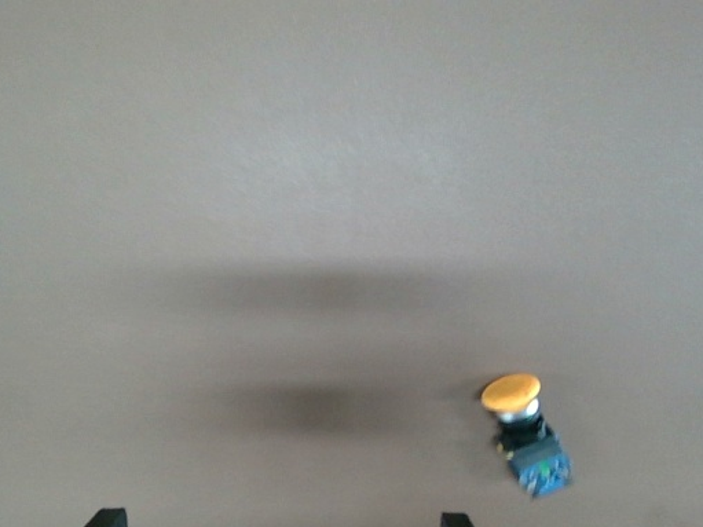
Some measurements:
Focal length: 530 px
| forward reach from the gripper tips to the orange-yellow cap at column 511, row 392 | 19.1cm |
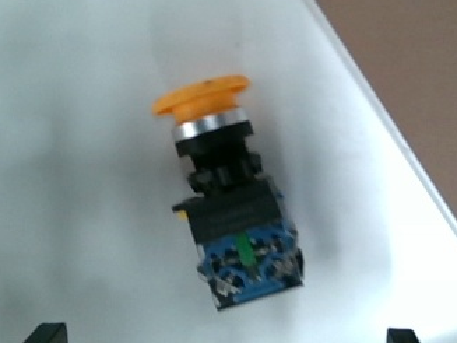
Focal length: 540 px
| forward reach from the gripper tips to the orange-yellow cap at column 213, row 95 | 4.2cm |
